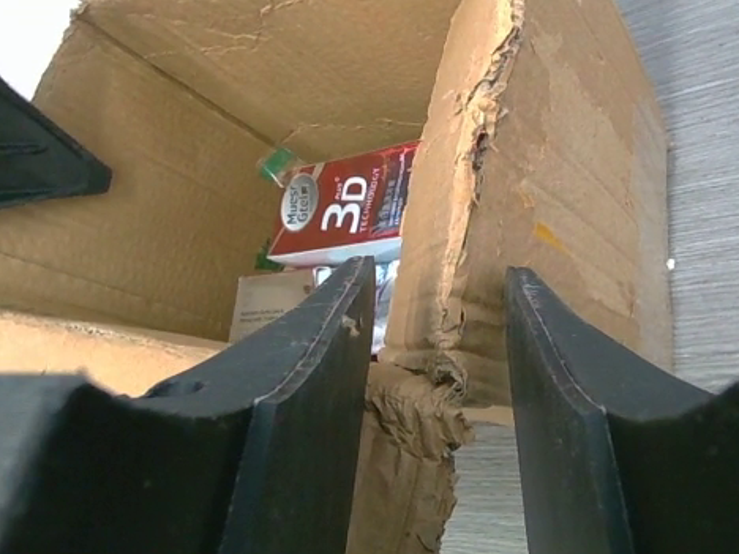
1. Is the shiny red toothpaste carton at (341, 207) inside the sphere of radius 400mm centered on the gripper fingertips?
Yes.
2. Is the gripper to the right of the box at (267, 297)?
Yes.
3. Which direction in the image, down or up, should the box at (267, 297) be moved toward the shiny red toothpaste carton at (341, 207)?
Up.
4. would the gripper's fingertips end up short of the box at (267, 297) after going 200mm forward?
No.
